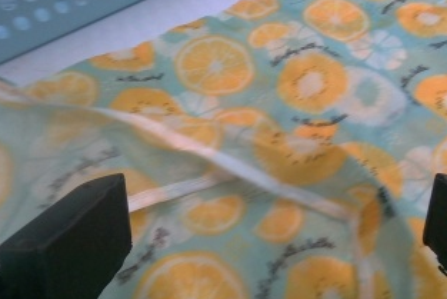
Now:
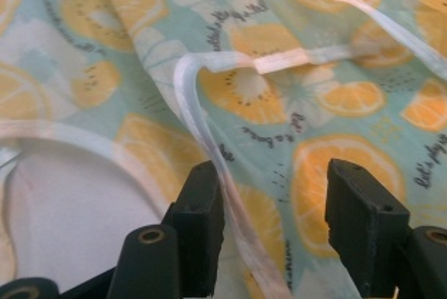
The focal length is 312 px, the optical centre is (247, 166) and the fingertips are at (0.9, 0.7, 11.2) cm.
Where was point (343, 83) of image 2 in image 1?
[205, 200]
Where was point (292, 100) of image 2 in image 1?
[158, 215]
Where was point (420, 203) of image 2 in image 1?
out of view
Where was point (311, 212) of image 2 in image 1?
out of view
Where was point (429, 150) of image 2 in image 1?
[272, 266]
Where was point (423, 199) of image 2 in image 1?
out of view
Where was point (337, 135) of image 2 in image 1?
[195, 252]
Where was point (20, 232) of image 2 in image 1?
out of view
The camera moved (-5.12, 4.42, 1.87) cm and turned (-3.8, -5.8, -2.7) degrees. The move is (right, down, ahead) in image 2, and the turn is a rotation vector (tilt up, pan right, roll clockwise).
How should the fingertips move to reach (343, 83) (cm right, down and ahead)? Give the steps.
Match in image 1: (205, 200)
Lens distortion: small
Corrected for the turn = (205, 200) rotated by (3.8, 5.8, 2.7) degrees = (236, 178)
Disparity in x = 236 - 343 = -107 px
Pixels from centre = 236 - 247 = -11 px
Depth = (focal length * move right - pixels from centre * move ahead) / disparity = (312 * (-5.12) - (-11) * 1.87) / (-107) = (-1597.44 - (-20.57)) / (-107) = -1576.87 / (-107) = 14.7 cm
Right of the camera = (x - centre x) * depth / focal length = (343 - 247) * 14.7 / 312 = 4.5 cm
Down from the camera = (y - centre y) * depth / focal length = (83 - 166) * 14.7 / 312 = -3.9 cm
From the fingertips = (right, down, depth) - fingertips = (4.5, -3.9, 14.7) - (0.9, 0.7, 11.2) = (3.6, -4.6, 3.5) cm
Between the fingers? no
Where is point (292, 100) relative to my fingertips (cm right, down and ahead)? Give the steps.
Match in image 1: (158, 215)
Lens distortion: small
Corrected for the turn = (158, 215) rotated by (3.8, 5.8, 2.7) degrees = (190, 190)
Disparity in x = 190 - 292 = -102 px
Pixels from centre = 190 - 247 = -57 px
Depth = (focal length * move right - pixels from centre * move ahead) / disparity = (312 * (-5.12) - (-57) * 1.87) / (-102) = (-1597.44 - (-106.59)) / (-102) = -1490.85 / (-102) = 14.6 cm
Right of the camera = (x - centre x) * depth / focal length = (292 - 247) * 14.6 / 312 = 2.1 cm
Down from the camera = (y - centre y) * depth / focal length = (100 - 166) * 14.6 / 312 = -3.1 cm
From the fingertips = (right, down, depth) - fingertips = (2.1, -3.1, 14.6) - (0.9, 0.7, 11.2) = (1.2, -3.8, 3.4) cm
Between the fingers? no
